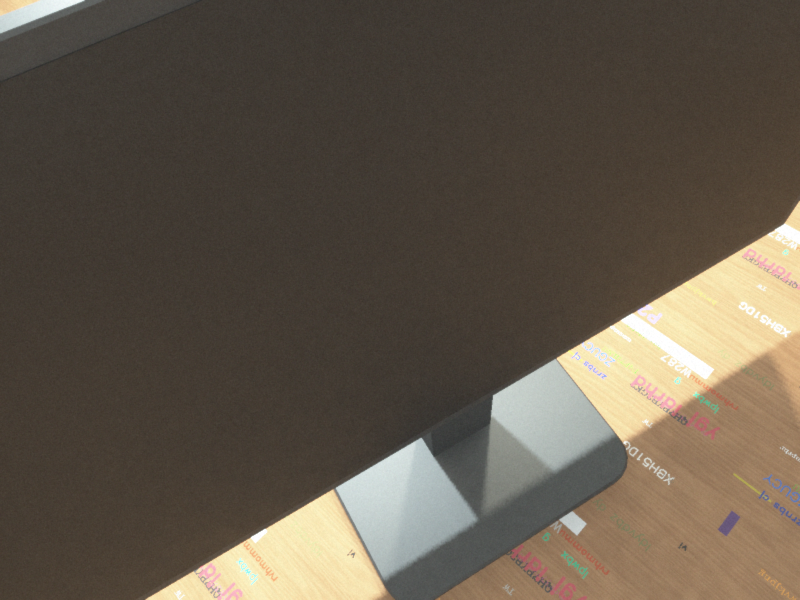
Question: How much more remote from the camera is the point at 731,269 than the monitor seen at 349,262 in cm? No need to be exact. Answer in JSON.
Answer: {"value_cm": 36}

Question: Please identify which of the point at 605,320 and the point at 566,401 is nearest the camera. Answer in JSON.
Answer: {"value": "point at 605,320"}

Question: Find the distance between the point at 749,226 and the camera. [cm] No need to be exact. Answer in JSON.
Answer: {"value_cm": 49}

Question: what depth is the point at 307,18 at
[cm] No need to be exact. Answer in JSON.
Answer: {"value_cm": 17}

